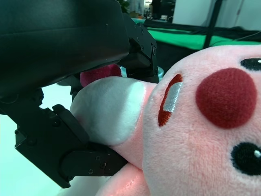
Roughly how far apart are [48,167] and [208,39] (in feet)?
2.551

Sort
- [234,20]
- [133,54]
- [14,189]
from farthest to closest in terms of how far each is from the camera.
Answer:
[234,20] → [14,189] → [133,54]

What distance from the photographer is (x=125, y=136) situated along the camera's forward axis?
0.090 m

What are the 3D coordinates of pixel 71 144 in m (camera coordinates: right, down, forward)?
(-0.032, 0.024, 0.084)

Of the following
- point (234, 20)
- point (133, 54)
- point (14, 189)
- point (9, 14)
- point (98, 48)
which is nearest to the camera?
point (9, 14)

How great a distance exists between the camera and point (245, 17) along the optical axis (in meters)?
1.503

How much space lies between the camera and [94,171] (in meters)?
0.092

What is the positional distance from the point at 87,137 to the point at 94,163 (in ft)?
0.052

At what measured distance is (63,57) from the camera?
0.064 meters

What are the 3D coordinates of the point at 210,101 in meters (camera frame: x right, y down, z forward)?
(0.031, 0.001, 0.063)

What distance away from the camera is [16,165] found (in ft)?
0.676

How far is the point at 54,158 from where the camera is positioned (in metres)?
0.081

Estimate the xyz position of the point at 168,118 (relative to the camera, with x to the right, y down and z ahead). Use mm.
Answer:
(16, 9, 72)

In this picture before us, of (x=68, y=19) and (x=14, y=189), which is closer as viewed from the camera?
(x=68, y=19)

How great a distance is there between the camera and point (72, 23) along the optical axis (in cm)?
6.4

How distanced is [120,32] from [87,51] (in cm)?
2.3

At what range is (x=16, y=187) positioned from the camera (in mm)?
182

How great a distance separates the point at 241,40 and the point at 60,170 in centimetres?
93.7

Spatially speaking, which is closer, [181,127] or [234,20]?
[181,127]

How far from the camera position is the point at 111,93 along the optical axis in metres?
0.098

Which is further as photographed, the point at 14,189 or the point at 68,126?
the point at 14,189

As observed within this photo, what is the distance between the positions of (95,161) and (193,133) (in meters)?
0.057

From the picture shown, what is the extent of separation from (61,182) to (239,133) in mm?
86
